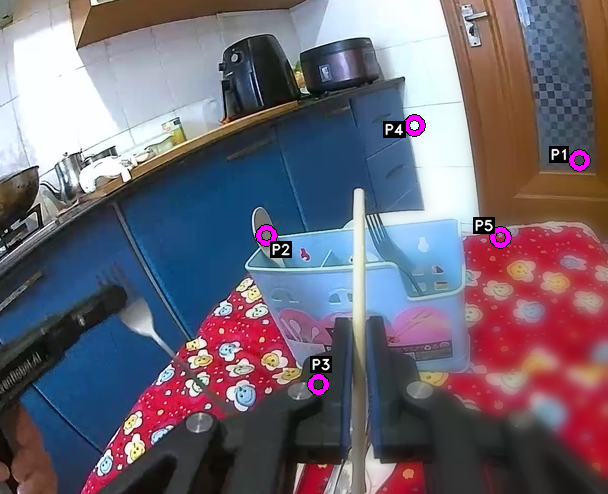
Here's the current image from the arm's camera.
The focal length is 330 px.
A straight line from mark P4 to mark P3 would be 1511mm long.
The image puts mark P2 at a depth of 333mm.
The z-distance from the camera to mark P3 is 85mm.
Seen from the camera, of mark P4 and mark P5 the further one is mark P4.
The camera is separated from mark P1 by 938mm.
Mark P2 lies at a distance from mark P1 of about 1307mm.
